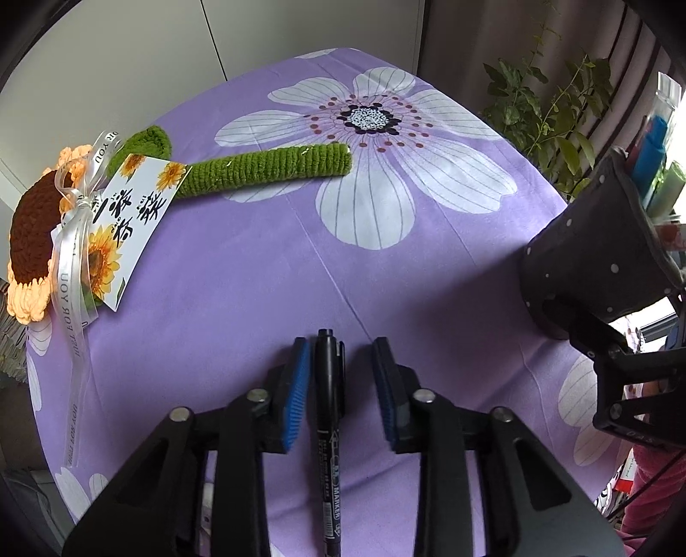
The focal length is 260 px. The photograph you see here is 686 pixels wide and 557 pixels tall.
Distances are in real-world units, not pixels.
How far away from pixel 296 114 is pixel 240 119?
57 mm

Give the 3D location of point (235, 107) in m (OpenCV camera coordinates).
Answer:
(-0.117, -0.185, 0.220)

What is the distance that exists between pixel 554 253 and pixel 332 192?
137mm

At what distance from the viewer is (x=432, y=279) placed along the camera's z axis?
0.460 feet

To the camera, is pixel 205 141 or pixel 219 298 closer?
pixel 219 298

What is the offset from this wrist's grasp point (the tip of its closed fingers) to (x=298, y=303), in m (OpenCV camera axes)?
(-0.024, -0.023, 0.007)

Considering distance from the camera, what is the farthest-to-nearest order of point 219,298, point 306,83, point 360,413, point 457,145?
point 306,83 > point 457,145 > point 219,298 > point 360,413

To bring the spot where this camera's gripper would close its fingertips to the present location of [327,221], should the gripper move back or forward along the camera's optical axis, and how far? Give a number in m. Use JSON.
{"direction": "forward", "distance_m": 0.026}

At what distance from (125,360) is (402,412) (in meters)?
0.173

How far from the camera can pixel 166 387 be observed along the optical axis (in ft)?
0.391

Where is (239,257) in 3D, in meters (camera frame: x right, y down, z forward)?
(-0.063, -0.013, 0.150)

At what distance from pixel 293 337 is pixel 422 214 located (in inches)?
4.20

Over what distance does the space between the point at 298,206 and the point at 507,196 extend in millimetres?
152

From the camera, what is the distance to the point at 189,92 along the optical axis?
1.187ft

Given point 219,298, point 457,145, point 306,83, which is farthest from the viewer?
point 306,83

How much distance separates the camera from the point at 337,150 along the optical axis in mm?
155

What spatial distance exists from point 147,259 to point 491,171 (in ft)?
0.889

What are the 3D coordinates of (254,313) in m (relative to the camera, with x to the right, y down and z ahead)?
(-0.049, 0.018, 0.136)

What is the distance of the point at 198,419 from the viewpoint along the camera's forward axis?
2.63 inches

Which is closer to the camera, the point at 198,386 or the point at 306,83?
the point at 198,386

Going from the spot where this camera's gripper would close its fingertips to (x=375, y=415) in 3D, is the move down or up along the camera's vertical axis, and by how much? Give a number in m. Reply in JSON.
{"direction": "down", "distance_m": 0.031}

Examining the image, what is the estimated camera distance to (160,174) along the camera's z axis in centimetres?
14.3

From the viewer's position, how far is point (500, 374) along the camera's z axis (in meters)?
0.117

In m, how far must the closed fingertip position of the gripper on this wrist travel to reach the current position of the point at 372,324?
0.019

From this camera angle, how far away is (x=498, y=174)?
0.171 m

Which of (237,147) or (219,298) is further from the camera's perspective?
(237,147)

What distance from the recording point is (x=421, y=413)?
70 millimetres
